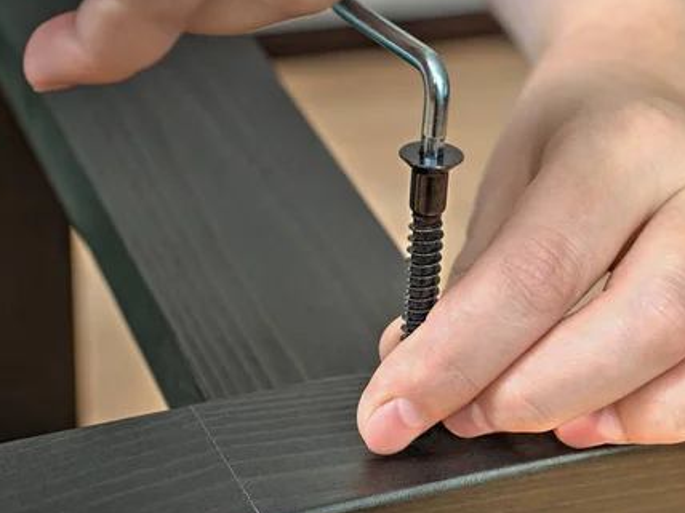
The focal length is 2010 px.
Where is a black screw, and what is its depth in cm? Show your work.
Pixel: (426, 229)
Endpoints: (415, 330), (444, 146)
Apparent size = √((444 - 415)² + (330 - 146)²) = 186 px
Real size ≈ 3.8 cm
Depth = focal length × real size / apparent size = 2010 × 3.8 / 186 = 41.1 cm
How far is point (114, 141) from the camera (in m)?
0.543
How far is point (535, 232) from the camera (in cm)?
41.4
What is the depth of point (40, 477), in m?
0.373
